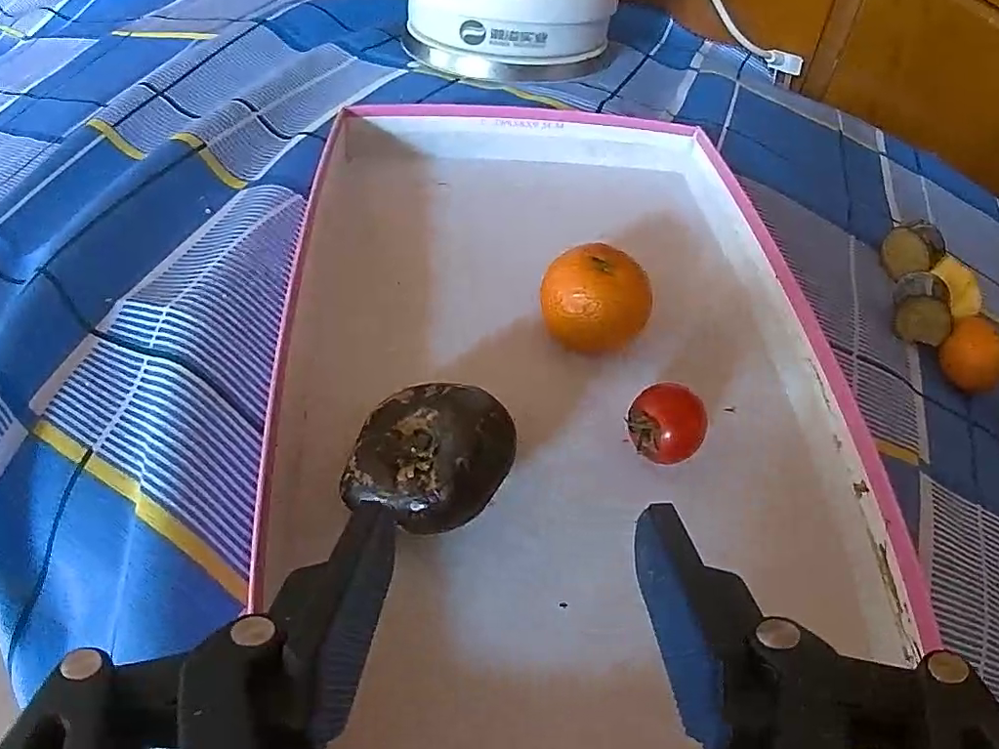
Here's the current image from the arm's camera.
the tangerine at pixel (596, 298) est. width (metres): 0.04
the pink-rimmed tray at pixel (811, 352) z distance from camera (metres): 0.21
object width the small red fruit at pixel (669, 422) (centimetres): 3
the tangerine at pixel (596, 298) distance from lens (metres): 0.20
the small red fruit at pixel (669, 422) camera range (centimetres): 18
